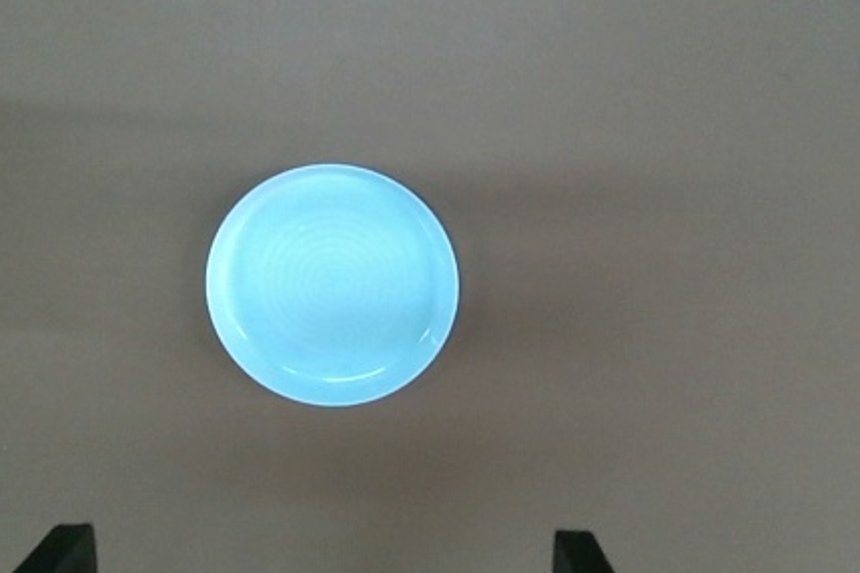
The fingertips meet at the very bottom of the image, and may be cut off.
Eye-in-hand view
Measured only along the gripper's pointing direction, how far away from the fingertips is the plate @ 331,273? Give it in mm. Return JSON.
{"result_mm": 417}
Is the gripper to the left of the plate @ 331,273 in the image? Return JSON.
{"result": false}
